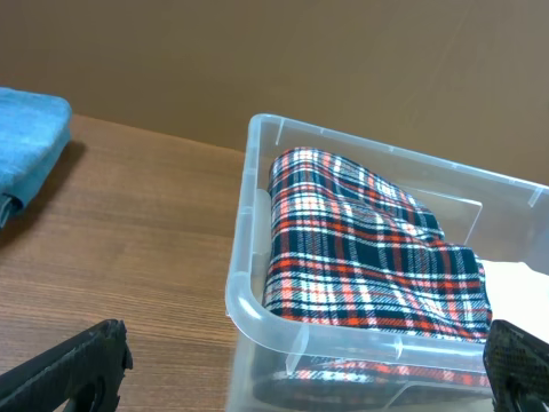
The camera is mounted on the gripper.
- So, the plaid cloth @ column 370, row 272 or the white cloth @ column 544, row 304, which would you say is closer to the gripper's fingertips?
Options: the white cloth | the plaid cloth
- the plaid cloth
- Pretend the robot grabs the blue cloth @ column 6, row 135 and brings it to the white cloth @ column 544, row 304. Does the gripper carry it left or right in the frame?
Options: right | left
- right
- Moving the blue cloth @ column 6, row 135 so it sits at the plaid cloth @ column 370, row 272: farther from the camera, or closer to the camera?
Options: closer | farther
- closer
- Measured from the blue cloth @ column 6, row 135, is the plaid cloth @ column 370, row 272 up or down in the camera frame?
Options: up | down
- down
